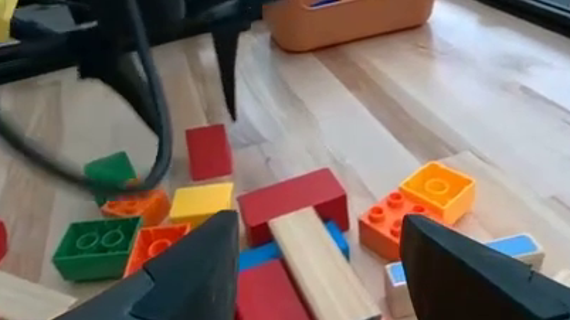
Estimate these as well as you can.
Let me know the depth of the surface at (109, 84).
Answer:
31.2 centimeters
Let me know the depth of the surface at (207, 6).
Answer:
31.4 centimeters
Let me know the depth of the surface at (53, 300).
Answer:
25.0 centimeters
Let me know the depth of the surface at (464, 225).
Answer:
27.2 centimeters
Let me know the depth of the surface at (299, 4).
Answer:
46.8 centimeters
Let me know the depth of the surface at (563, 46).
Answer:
43.4 centimeters
